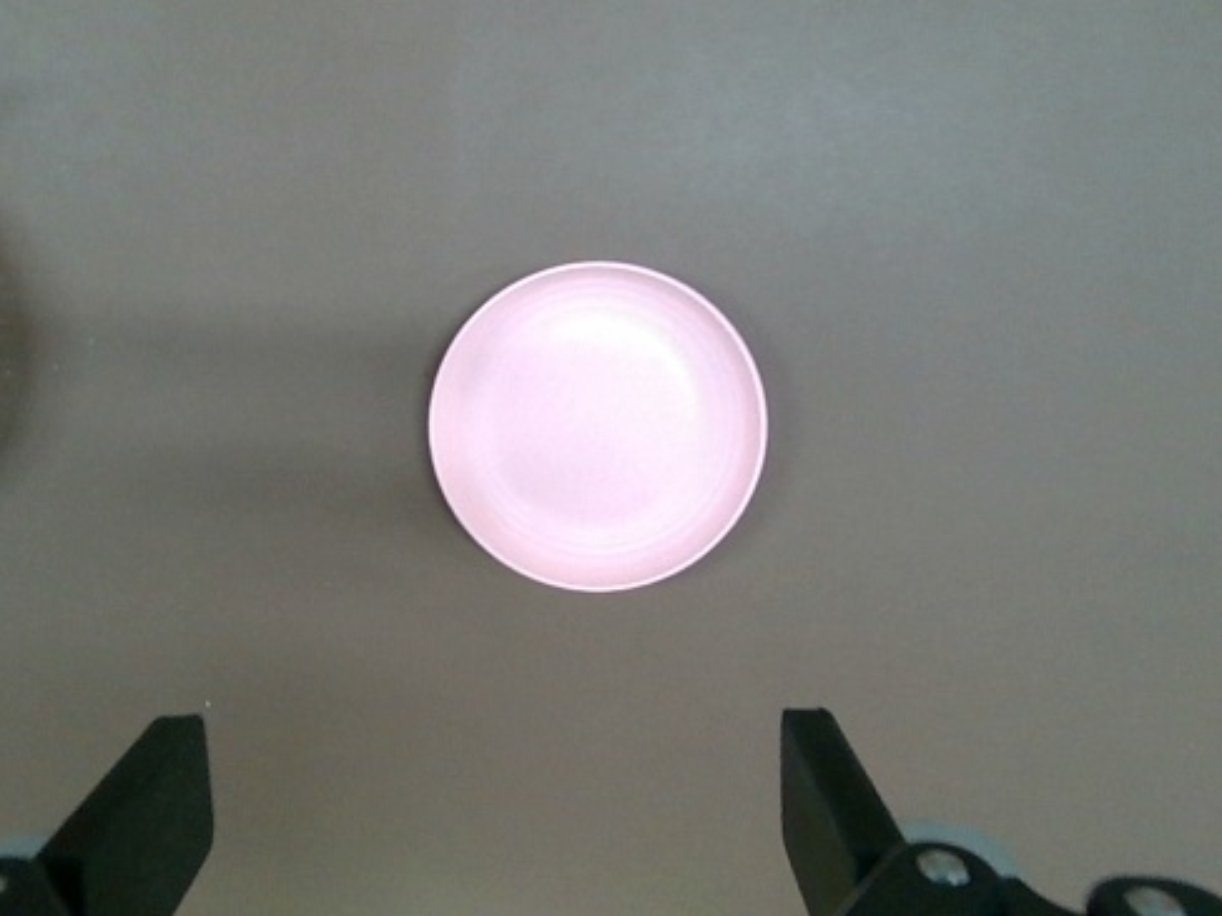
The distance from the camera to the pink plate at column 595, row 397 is 57.8 cm.
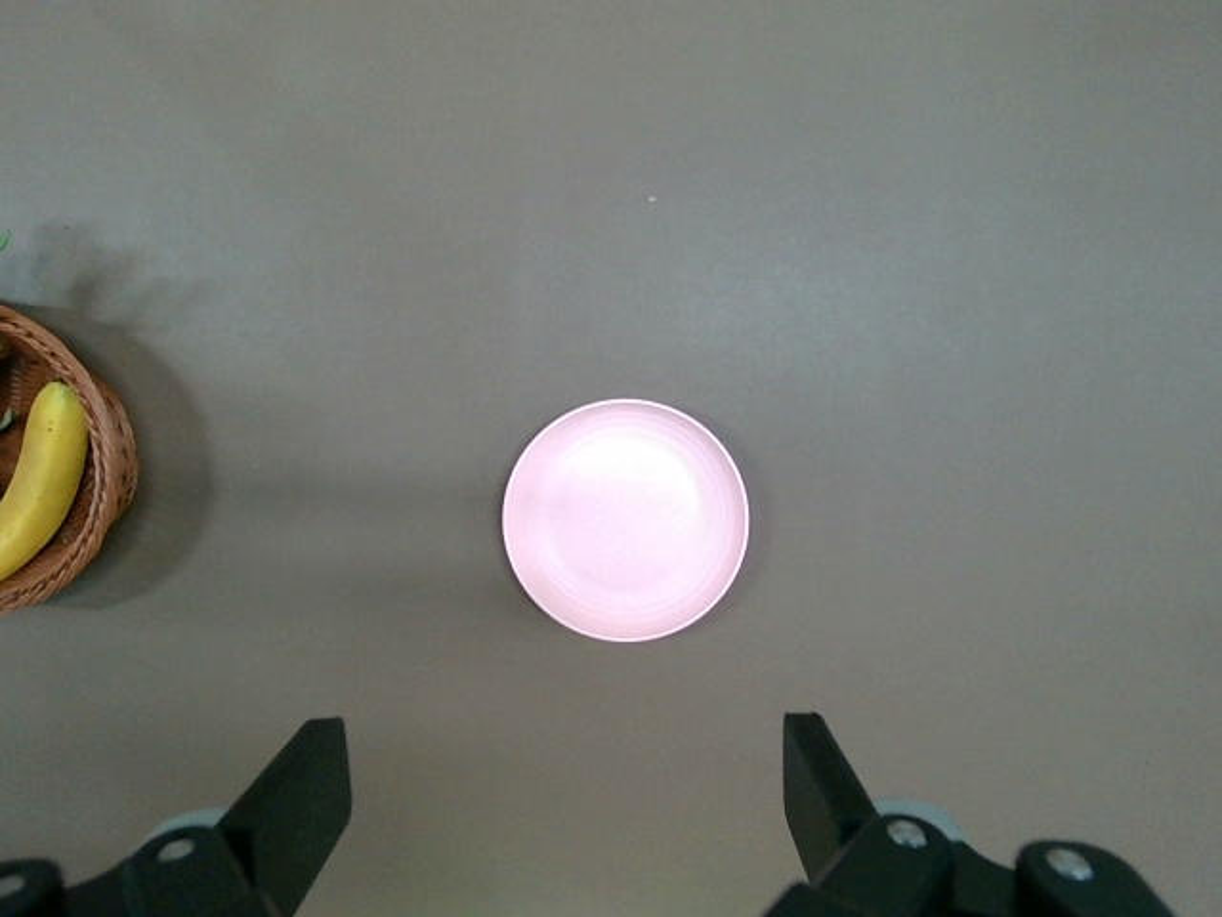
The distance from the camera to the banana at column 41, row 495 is 57.4 cm.
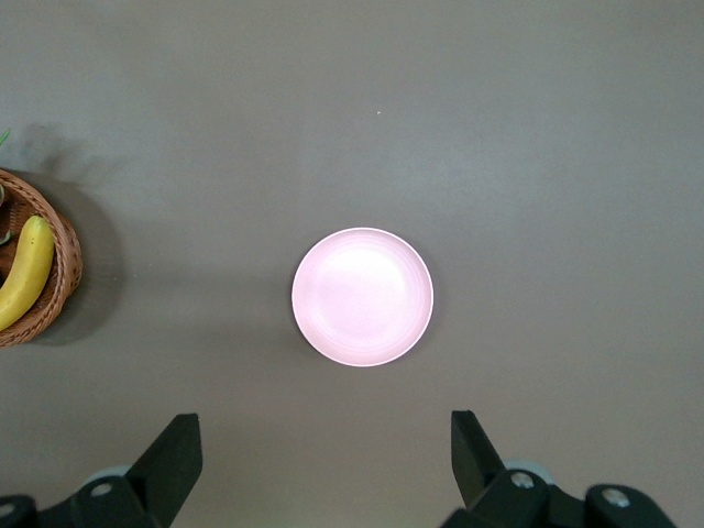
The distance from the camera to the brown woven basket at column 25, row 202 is 59.1 cm.
